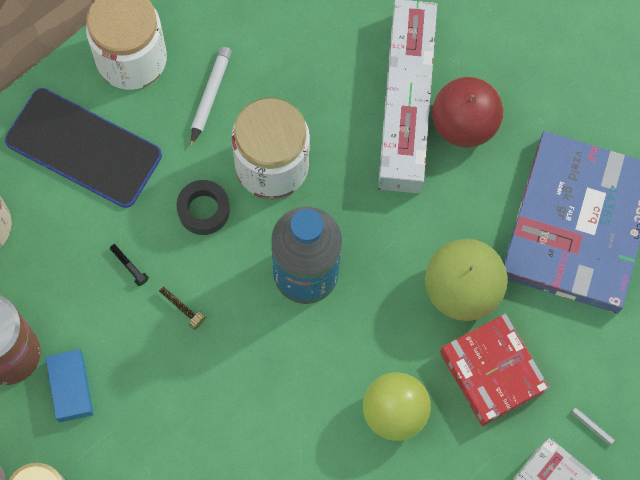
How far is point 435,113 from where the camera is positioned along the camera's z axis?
1499 millimetres

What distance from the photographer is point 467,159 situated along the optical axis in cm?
153.2

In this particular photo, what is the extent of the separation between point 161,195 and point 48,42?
0.97 metres

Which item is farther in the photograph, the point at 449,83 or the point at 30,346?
the point at 449,83

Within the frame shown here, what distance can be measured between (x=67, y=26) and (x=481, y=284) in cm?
121.2

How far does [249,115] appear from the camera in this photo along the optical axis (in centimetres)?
143.1

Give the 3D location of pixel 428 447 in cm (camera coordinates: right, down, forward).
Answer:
(10.8, 20.7, 144.2)

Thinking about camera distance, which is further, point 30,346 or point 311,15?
point 311,15

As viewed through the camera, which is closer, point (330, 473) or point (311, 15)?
point (330, 473)

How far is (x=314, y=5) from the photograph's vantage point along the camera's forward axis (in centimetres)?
158.2

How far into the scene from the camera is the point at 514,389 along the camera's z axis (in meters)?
1.43

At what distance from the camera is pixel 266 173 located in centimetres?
143.4

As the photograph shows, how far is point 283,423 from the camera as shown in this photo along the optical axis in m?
1.45

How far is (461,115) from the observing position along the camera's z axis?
1.48 m

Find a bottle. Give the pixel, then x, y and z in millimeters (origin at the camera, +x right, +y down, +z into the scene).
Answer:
(306, 254), at (-13, 14, 1358)

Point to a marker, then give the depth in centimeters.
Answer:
(210, 92), 153.6 centimeters

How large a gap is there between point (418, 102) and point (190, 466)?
0.44 m

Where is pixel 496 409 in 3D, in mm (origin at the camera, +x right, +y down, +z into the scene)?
(175, 168, 1427)

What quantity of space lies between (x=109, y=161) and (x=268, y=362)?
10.72 inches
